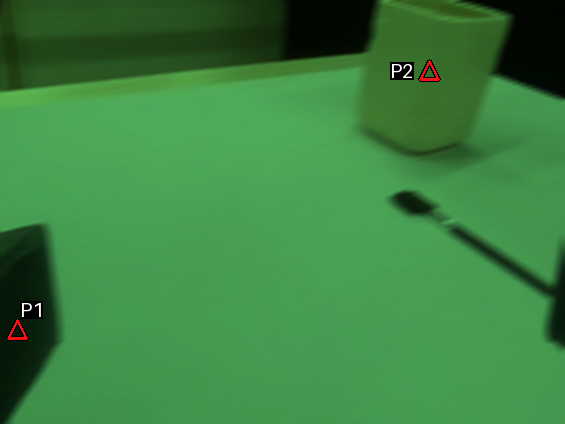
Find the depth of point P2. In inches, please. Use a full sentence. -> The depth of point P2 is 15.6 inches.
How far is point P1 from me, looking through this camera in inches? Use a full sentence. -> The camera's distance to point P1 comes out to 2.8 inches.
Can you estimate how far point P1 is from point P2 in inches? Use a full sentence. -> The straight-line distance between point P2 and point P1 is 14.8 inches.
